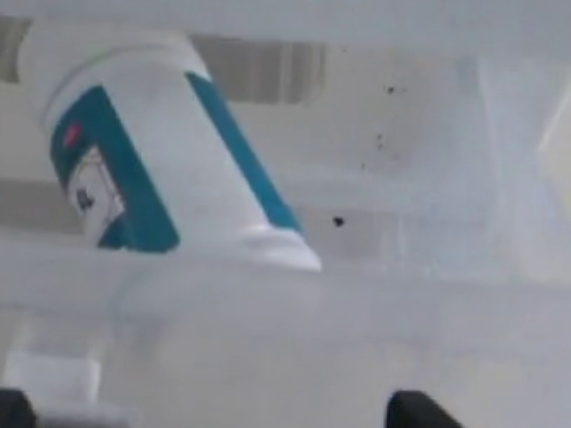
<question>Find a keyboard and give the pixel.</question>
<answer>Not in view</answer>
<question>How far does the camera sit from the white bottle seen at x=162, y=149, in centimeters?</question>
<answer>18.2</answer>
